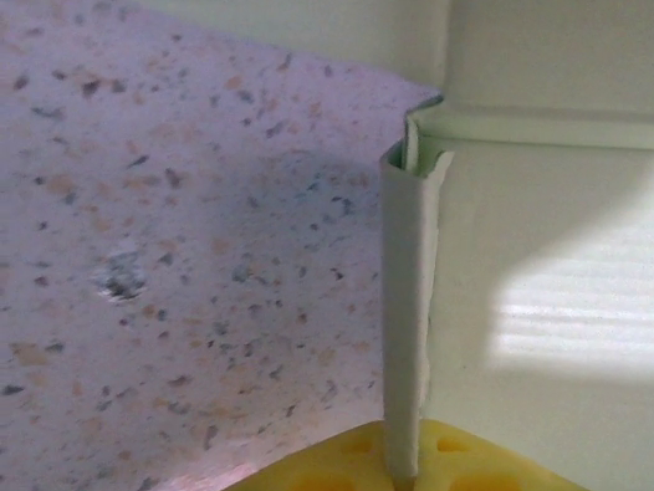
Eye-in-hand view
Question: Project the fingertip-to-paper box at (x=622, y=297) vector onto the approach axis: how long is it? [cm] Round it.
Answer: 4 centimetres

Question: Move the jaws to point at the paper box at (x=622, y=297): how far each way? [cm] Round it.
Answer: Right 5 centimetres, then up 1 centimetre

